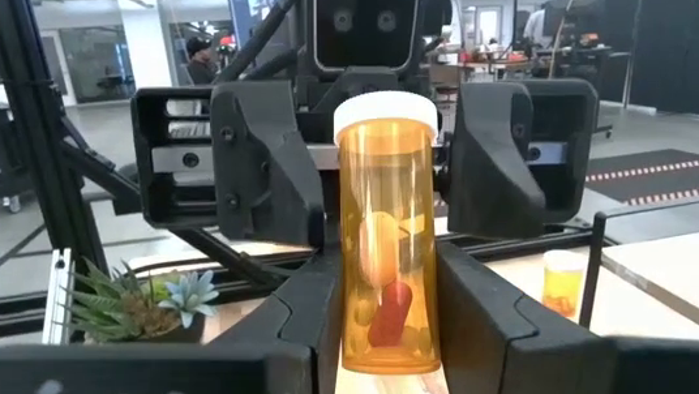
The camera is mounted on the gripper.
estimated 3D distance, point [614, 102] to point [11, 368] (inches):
236
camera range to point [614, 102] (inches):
197
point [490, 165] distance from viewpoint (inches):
5
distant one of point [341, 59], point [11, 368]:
point [341, 59]
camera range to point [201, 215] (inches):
7
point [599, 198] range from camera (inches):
111
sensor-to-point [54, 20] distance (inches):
153
